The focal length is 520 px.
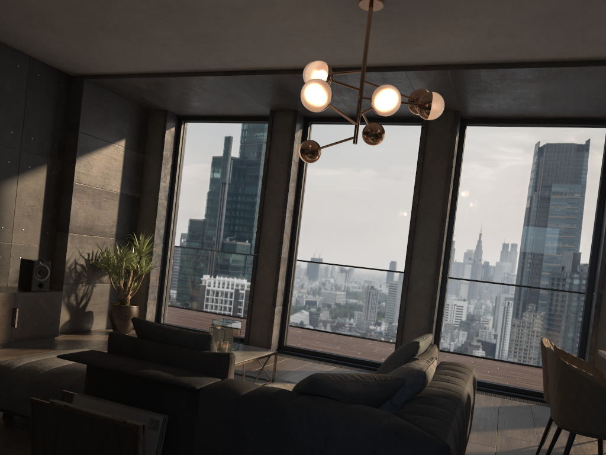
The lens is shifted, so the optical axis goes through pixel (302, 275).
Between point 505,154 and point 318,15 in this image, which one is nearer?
point 318,15

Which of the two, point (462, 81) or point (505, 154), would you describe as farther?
point (505, 154)

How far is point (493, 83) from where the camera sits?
15.7ft

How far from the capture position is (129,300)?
6651 mm

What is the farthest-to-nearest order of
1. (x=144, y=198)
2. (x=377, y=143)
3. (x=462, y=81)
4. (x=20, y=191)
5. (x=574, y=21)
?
(x=144, y=198) → (x=20, y=191) → (x=462, y=81) → (x=377, y=143) → (x=574, y=21)

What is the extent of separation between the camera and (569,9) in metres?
3.48

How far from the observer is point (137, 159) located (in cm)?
711

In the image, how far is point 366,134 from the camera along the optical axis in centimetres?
431

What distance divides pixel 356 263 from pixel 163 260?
280 centimetres

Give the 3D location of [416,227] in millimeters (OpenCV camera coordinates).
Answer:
(1272, -535, 5867)

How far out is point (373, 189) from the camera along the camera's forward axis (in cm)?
633

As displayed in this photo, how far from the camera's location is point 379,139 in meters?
4.31

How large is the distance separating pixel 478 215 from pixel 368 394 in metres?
4.01

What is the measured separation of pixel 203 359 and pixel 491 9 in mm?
3031

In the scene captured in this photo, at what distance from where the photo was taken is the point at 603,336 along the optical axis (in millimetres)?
5180

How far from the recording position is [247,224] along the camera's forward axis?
6948 mm

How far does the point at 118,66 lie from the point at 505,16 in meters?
3.99

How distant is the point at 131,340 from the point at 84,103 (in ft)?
14.5

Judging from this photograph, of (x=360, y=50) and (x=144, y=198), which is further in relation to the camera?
(x=144, y=198)

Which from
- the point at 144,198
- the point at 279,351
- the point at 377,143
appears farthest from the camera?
the point at 144,198

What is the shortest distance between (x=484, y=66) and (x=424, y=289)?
2372 millimetres

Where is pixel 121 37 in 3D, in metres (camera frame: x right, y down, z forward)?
(-1.68, -2.20, 4.83)

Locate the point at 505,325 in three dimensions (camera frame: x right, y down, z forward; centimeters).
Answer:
(223, 55, 577)
